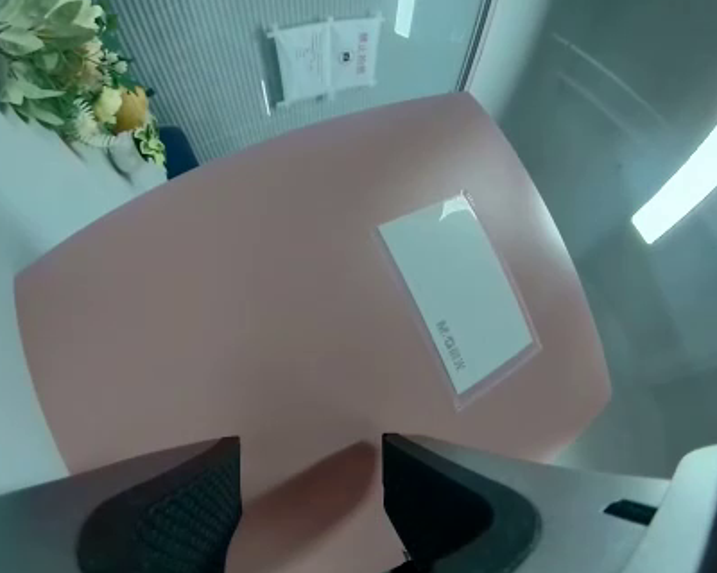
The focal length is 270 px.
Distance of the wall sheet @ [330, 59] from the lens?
989 millimetres.
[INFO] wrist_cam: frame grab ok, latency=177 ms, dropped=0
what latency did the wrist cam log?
177 ms
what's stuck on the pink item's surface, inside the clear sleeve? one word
label
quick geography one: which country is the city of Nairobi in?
Nairobi is in Kenya.
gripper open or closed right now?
open
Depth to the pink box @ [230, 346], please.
86 millimetres.
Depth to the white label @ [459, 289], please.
109 millimetres.
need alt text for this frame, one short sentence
A robot gripper faces a flat pink item, with flowers and posted papers in the background.
